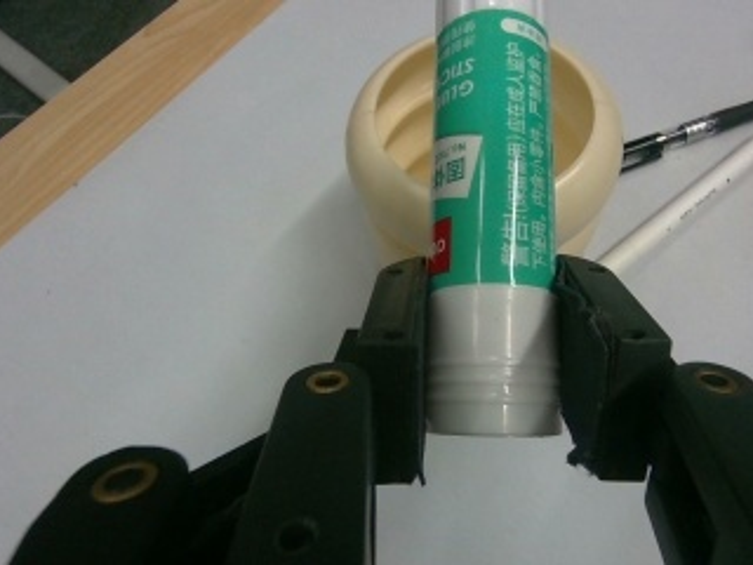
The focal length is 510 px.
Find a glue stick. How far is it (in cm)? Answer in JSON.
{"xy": [492, 394], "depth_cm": 8.8}
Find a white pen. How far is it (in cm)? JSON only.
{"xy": [660, 227], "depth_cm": 25.7}
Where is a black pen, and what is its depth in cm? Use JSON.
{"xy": [641, 149], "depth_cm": 28.0}
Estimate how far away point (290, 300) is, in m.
0.261
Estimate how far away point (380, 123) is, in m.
0.197
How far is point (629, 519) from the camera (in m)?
0.213
